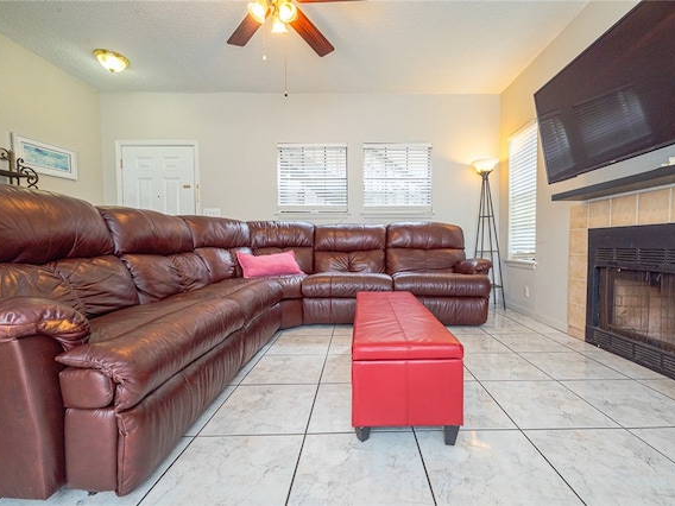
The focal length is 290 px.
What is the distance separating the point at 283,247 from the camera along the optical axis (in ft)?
11.4

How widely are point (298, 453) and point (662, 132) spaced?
7.80 ft

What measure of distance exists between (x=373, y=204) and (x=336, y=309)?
173 cm

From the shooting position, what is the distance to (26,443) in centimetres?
85

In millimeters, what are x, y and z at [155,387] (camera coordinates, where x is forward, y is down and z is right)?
(1001, 453, -609)

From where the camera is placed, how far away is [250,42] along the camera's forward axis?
2.89m

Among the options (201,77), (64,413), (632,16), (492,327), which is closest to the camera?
(64,413)

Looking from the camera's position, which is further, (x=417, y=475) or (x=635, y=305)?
(x=635, y=305)

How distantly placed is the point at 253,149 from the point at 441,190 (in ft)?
8.46

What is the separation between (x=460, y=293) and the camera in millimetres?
2696

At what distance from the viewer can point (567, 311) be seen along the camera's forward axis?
249 centimetres

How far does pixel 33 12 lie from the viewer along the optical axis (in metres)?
2.61

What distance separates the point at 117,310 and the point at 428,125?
12.5 feet

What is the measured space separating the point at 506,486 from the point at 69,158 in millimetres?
4934

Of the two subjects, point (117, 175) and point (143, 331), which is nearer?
point (143, 331)

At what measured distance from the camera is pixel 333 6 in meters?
2.38

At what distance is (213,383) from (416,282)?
1.93 metres

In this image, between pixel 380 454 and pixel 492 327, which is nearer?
pixel 380 454

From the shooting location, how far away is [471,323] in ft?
9.01

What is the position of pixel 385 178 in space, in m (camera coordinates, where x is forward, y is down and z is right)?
(3.91, -1.00, 0.66)

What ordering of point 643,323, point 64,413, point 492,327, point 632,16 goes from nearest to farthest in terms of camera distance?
1. point 64,413
2. point 632,16
3. point 643,323
4. point 492,327

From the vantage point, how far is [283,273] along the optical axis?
309 centimetres

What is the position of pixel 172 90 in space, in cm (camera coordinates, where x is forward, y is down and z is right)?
(389, -212, -214)
